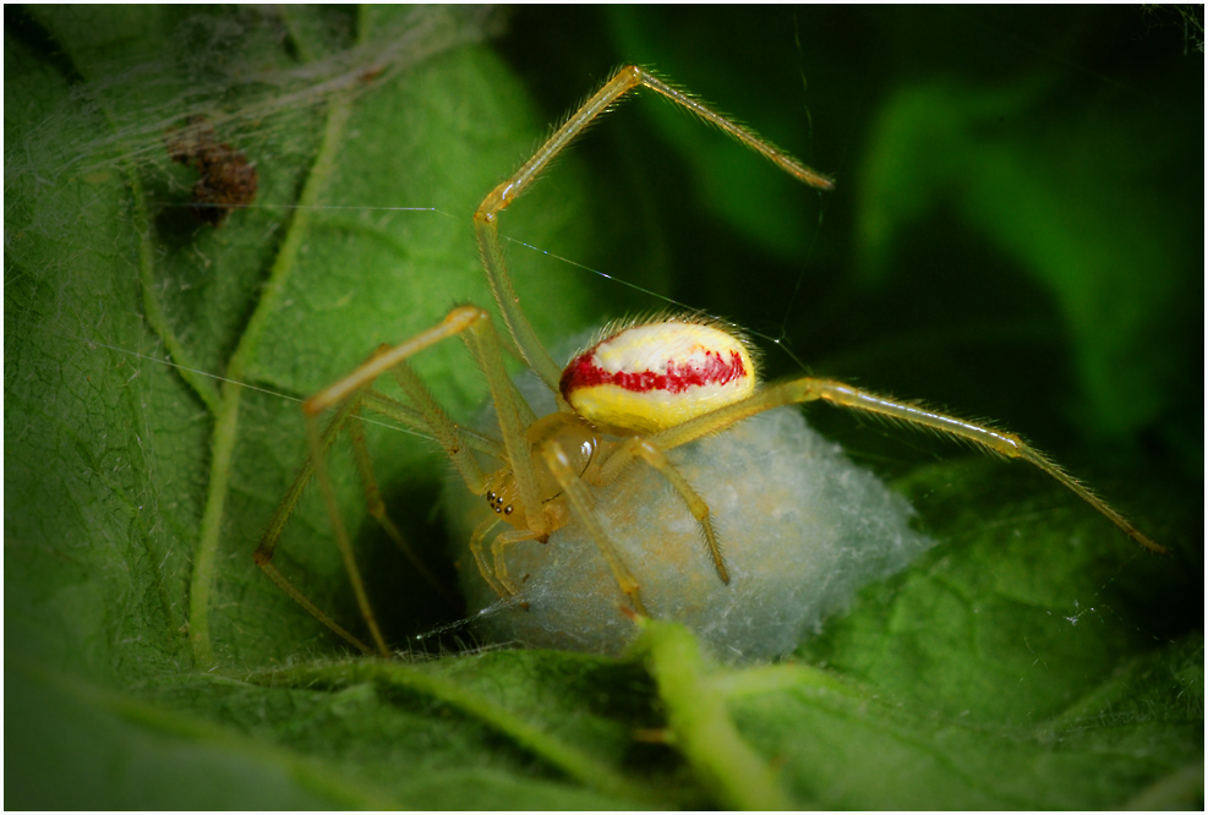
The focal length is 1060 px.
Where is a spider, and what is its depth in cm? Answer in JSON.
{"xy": [591, 403], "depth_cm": 2.4}
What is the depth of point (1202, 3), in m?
0.022
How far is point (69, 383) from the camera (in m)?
0.019
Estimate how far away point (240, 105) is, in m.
0.025
